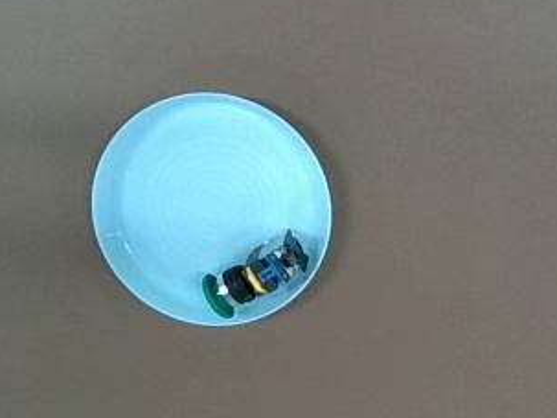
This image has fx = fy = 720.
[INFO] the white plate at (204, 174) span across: 0.183 m.
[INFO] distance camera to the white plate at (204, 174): 0.556 m.
